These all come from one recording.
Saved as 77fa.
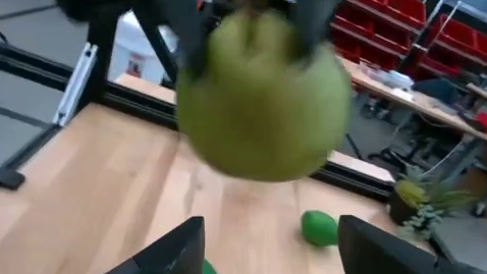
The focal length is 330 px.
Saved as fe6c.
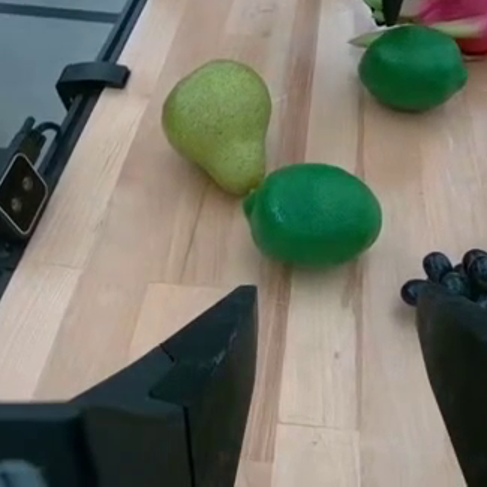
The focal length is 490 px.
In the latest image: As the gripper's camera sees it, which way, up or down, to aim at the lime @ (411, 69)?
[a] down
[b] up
[b] up
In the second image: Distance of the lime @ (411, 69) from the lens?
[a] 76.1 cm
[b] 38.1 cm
[b] 38.1 cm
